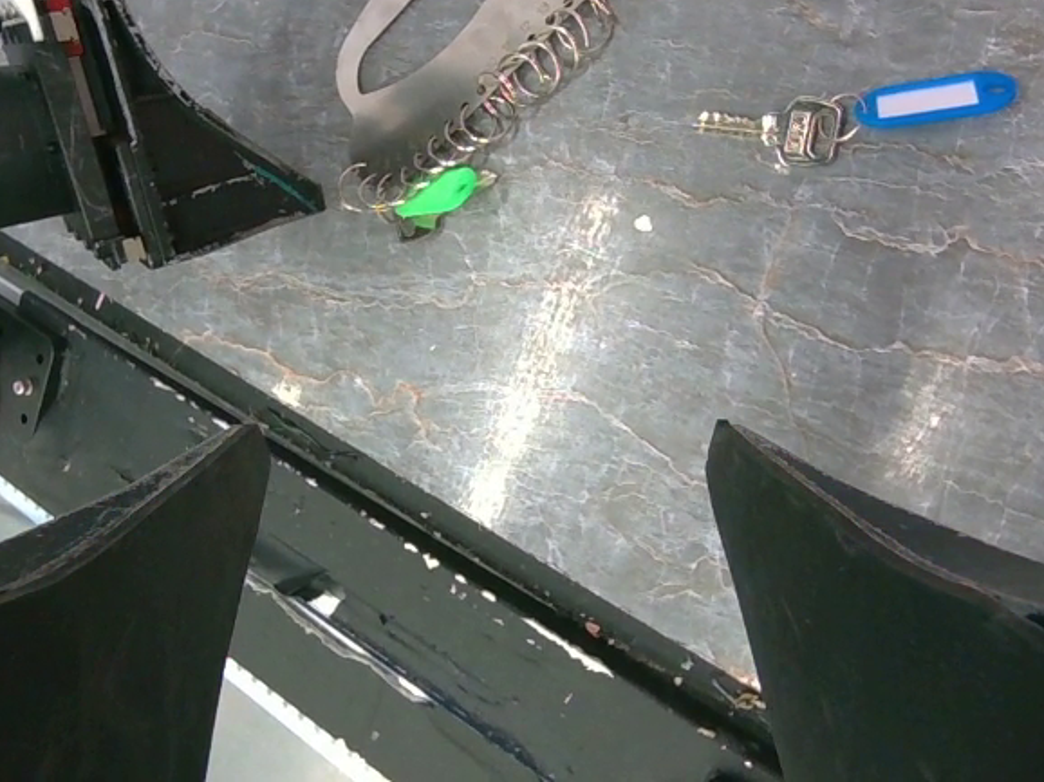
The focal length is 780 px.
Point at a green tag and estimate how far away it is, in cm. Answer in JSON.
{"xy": [443, 195], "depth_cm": 33.1}
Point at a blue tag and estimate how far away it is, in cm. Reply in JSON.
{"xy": [974, 94], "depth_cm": 25.4}
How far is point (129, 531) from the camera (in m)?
0.094
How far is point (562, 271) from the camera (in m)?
0.329
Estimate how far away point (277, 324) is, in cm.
39.3
